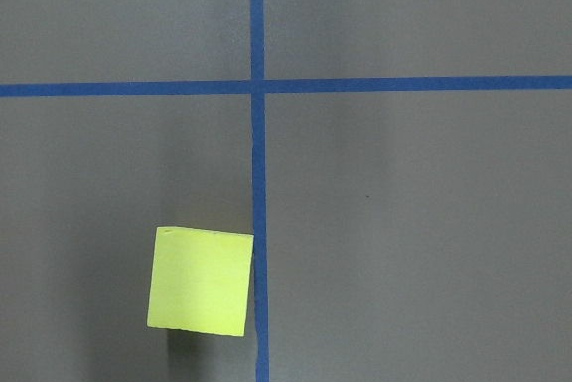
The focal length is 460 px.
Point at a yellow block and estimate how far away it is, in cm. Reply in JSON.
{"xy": [200, 282], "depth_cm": 28.3}
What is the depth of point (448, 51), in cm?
34.4
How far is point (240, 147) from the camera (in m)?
0.345
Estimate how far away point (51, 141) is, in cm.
34.7
